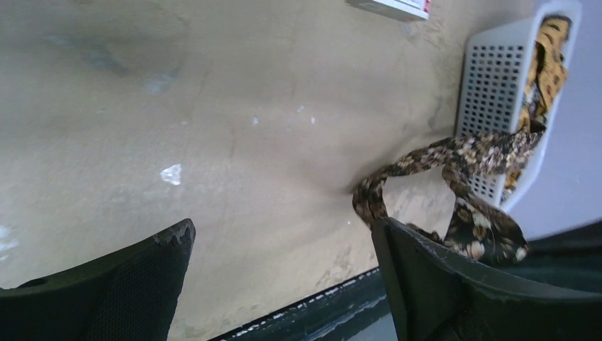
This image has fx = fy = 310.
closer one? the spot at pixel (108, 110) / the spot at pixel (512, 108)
The spot at pixel (108, 110).

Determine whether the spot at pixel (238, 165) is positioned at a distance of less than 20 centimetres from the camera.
No

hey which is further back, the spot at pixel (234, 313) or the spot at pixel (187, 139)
The spot at pixel (234, 313), I'd say.

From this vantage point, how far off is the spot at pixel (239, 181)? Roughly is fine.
Roughly 28 centimetres.

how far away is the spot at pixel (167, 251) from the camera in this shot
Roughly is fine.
About 12 centimetres.

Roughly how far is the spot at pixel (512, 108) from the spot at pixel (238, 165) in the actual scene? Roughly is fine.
Just about 42 centimetres.

